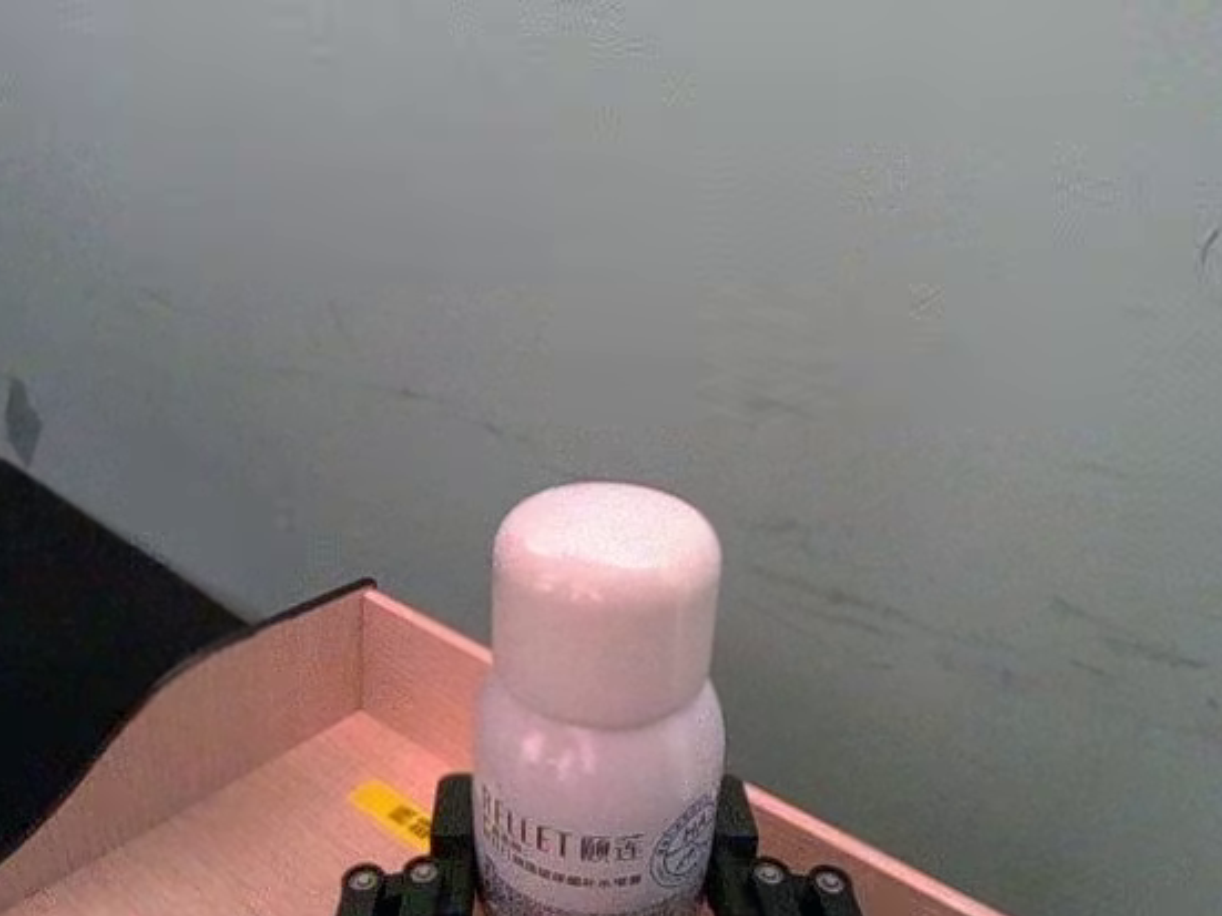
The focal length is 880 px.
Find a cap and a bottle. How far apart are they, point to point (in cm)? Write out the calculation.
Cap: pixel (606, 577), depth ≈ 11.2 cm
Bottle: pixel (595, 775), depth ≈ 12.2 cm
Difference in the image plane ≈ 2.8 cm
Depth difference = 12.2 − 11.2 = 1.0 cm
Total distance = √(difference in the image plane² + depth difference²) = √(2.8² + 1.0²) = 3.0 cm
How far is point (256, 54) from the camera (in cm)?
40.4
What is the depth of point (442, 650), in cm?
30.5
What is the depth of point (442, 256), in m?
0.368
